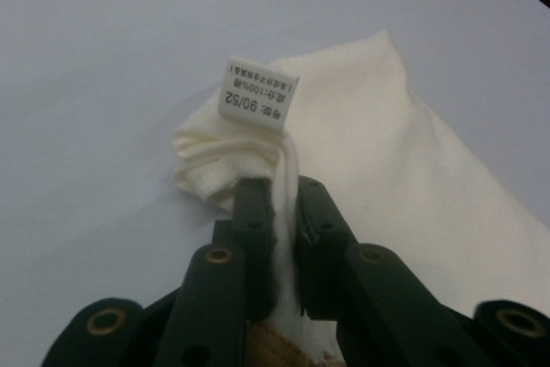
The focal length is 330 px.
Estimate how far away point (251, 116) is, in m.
0.088
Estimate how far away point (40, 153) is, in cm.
10.4
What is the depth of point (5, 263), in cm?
8.8
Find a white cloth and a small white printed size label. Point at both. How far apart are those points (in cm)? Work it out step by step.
White cloth: pixel (423, 202), depth ≈ 11.1 cm
Small white printed size label: pixel (243, 95), depth ≈ 8.6 cm
Difference in the image plane ≈ 6.7 cm
Depth difference = 11.1 − 8.6 = 2.5 cm
Total distance = √(difference in the image plane² + depth difference²) = √(6.7² + 2.5²) = 7.2 cm
